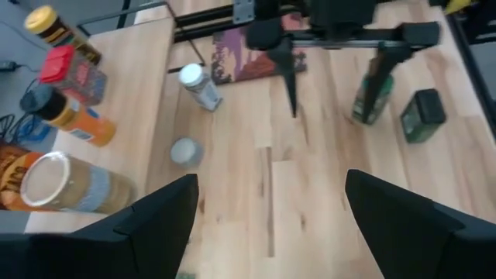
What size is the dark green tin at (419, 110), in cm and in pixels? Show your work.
Actual span ≈ 7.1 cm
Endpoints: (414, 94), (429, 137)
Apparent span = √((429 − 414)² + (137 − 94)²) = 46 px
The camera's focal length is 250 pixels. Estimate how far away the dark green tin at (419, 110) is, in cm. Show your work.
Distance from the camera = focal length × actual span / apparent span = 250 × 7.1 / 46 = 38.6 cm
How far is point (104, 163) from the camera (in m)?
0.386
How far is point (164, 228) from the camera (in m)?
0.079
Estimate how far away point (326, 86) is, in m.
0.510
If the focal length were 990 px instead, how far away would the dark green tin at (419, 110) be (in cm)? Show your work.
Distance from the camera = focal length × actual span / apparent span = 990 × 7.1 / 46 = 152.8 cm
